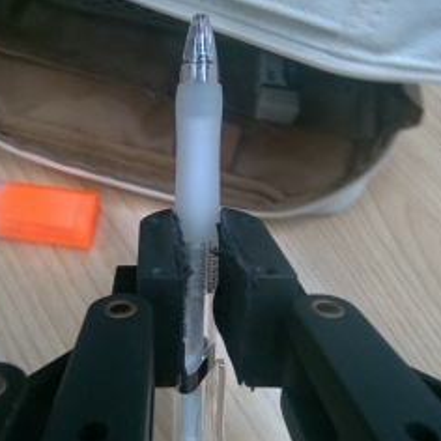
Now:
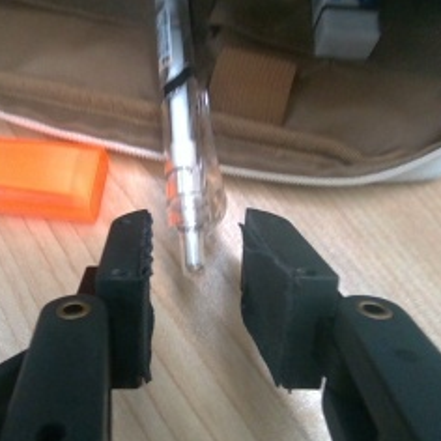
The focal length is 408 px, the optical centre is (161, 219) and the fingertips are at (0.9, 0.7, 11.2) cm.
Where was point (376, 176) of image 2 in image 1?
[293, 211]
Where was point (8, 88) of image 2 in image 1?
[21, 130]
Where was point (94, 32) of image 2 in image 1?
[87, 88]
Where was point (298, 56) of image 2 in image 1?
[243, 118]
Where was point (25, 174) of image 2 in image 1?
[38, 212]
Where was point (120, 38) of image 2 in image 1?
[108, 94]
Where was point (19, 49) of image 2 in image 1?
[28, 98]
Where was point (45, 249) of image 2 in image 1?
[52, 268]
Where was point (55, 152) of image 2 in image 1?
[62, 196]
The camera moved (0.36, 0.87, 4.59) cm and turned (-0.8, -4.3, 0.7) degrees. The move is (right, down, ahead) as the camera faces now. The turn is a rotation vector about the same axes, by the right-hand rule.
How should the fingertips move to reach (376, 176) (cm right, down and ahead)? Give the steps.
Same point in image 1: (293, 211)
Lens distortion: small
Corrected for the turn = (293, 211) rotated by (0.8, 4.3, -0.7) degrees = (328, 203)
Disparity in x = 328 - 376 = -48 px
Pixels from centre = 328 - 161 = 167 px
Depth = (focal length * move right - pixels from centre * move ahead) / disparity = (408 * 0.36 - 167 * 4.59) / (-48) = (146.88 - 766.53) / (-48) = -619.65 / (-48) = 12.9 cm
Right of the camera = (x - centre x) * depth / focal length = (376 - 161) * 12.9 / 408 = 6.8 cm
Down from the camera = (y - centre y) * depth / focal length = (176 - 219) * 12.9 / 408 = -1.4 cm
From the fingertips = (right, down, depth) - fingertips = (6.8, -1.4, 12.9) - (0.9, 0.7, 11.2) = (5.9, -2.1, 1.7) cm
Between the fingers? no
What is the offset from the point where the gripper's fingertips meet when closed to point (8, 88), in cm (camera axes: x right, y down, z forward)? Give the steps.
Same point in image 1: (21, 130)
Lens distortion: small
Corrected for the turn = (21, 130) rotated by (0.8, 4.3, -0.7) degrees = (53, 128)
Disparity in x = 53 - 8 = 45 px
Pixels from centre = 53 - 161 = -108 px
Depth = (focal length * move right - pixels from centre * move ahead) / disparity = (408 * 0.36 - (-108) * 4.59) / 45 = (146.88 - (-495.72)) / 45 = 642.6 / 45 = 14.3 cm
Right of the camera = (x - centre x) * depth / focal length = (8 - 161) * 14.3 / 408 = -5.4 cm
Down from the camera = (y - centre y) * depth / focal length = (88 - 219) * 14.3 / 408 = -4.6 cm
From the fingertips = (right, down, depth) - fingertips = (-5.4, -4.6, 14.3) - (0.9, 0.7, 11.2) = (-6.3, -5.3, 3.1) cm
Between the fingers? no
